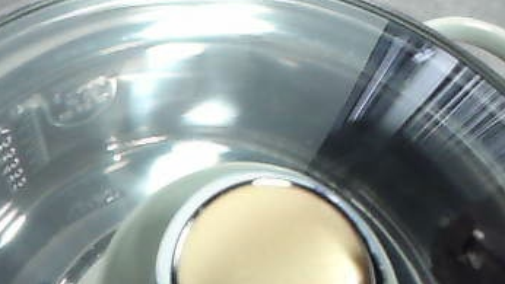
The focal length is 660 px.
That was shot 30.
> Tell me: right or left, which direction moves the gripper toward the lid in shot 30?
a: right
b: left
b
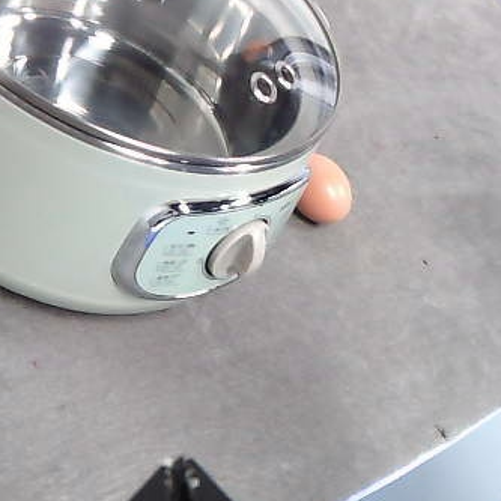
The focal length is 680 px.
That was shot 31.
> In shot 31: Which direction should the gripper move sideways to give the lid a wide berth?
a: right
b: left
a
